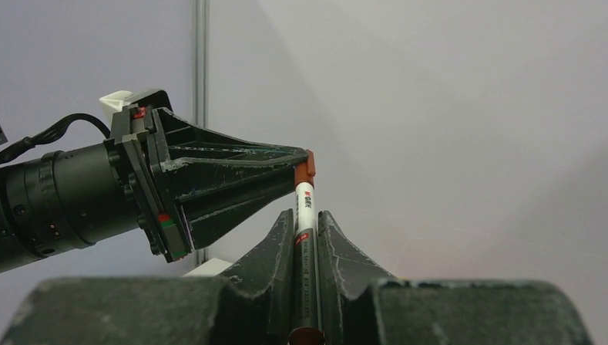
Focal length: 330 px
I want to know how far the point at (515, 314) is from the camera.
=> Close to 3.1 centimetres.
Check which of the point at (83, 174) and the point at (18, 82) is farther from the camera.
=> The point at (18, 82) is further.
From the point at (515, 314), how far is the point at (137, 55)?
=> I'd say 82.7 centimetres.
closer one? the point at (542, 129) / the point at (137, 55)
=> The point at (542, 129) is in front.
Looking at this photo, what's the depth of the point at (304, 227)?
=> The point at (304, 227) sits about 13.9 centimetres away.
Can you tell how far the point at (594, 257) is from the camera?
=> About 60.9 centimetres from the camera.
